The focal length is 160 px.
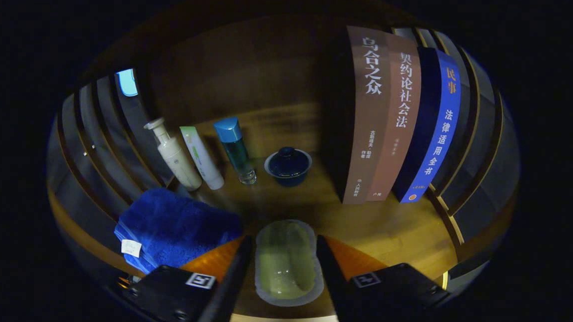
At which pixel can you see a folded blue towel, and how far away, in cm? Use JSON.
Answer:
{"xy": [174, 226], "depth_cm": 15.1}

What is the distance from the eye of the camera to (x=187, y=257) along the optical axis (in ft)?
0.40

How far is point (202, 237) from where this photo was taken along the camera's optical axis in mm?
146

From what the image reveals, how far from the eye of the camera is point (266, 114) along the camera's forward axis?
298mm

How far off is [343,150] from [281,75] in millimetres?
181

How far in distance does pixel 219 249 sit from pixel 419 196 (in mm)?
281

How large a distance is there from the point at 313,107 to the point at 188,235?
303mm

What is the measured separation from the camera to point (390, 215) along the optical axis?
0.19 m

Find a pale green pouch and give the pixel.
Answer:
(287, 262)

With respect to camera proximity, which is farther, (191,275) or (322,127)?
(322,127)

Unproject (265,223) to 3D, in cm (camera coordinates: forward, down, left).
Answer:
(21.8, 10.2, 3.1)

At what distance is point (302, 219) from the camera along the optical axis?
21.5 cm

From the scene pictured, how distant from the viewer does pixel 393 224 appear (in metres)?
0.18

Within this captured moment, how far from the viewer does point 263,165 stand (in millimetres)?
329

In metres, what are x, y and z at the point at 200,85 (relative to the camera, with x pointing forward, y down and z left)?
(0.254, -0.173, 0.164)

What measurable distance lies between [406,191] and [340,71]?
0.685 feet

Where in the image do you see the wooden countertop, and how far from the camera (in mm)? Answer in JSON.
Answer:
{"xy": [391, 228], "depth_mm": 174}

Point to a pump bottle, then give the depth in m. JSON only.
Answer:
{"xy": [174, 156], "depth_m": 0.245}

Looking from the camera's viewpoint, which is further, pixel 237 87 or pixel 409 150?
pixel 237 87

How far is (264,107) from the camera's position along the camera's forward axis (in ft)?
0.95

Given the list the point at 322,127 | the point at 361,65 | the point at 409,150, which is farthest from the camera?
the point at 322,127
